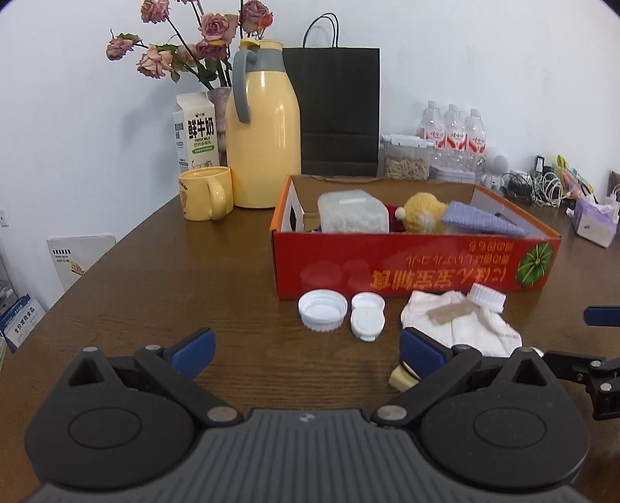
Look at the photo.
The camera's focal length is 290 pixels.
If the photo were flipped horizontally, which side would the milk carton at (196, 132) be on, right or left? right
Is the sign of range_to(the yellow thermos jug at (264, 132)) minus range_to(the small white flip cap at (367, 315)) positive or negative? positive
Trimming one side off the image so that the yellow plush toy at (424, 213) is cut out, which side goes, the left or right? right
